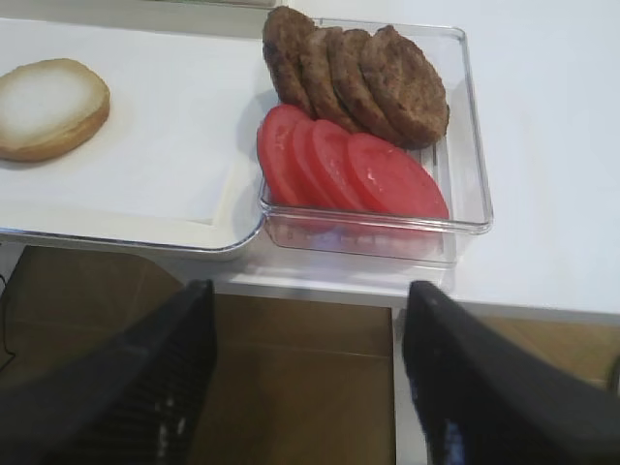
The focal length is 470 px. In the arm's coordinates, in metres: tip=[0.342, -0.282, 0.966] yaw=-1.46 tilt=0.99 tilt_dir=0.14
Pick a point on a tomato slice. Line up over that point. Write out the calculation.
Tomato slice: at (327, 138)
Spot straight below the gripper: (319, 434)
Offset right in the picture ≈ 0.007 m
Offset up in the picture ≈ 0.161 m
Picture right, in the arm's axes = (cos(yaw), sin(yaw)) = (cos(-1.46), sin(-1.46)) = (0.111, -0.994)
Picture up, in the arm's axes = (-sin(yaw), cos(yaw)) = (0.994, 0.111)
Move = offset right × picture right + offset up × picture up = 0.007 × (0.111, -0.994) + 0.161 × (0.994, 0.111) = (0.161, 0.011) m
Goal = tip + move = (0.342, -0.282) + (0.161, 0.011) = (0.503, -0.271) m
Distance to move = √(0.161² + 0.011²) = 0.161 m
Lined up before moving (within 0.02 m)? 0.161 ≥ 0.02, so no
